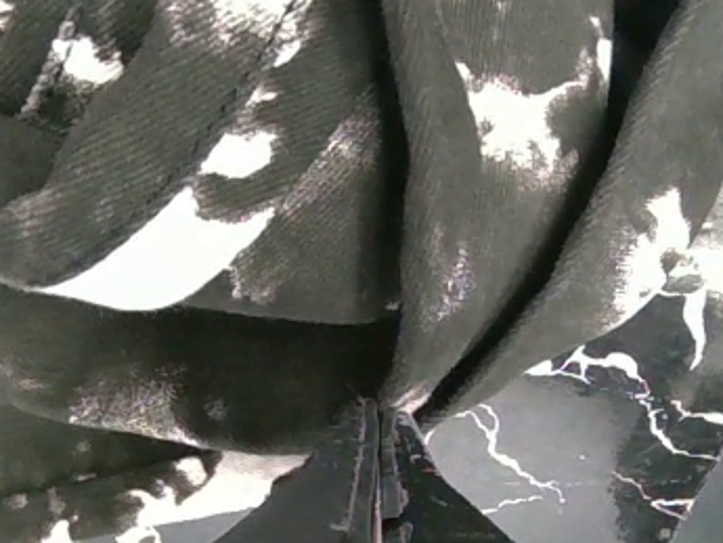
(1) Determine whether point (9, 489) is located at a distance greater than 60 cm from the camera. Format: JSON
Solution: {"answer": false}
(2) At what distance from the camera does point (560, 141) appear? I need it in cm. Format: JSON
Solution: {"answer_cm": 16.0}
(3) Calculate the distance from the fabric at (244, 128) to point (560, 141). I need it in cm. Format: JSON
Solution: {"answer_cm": 6.2}
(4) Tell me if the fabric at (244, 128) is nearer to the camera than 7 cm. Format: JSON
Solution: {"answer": false}
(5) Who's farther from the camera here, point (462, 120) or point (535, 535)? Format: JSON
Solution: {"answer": "point (535, 535)"}
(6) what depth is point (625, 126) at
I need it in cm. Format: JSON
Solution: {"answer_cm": 16.3}
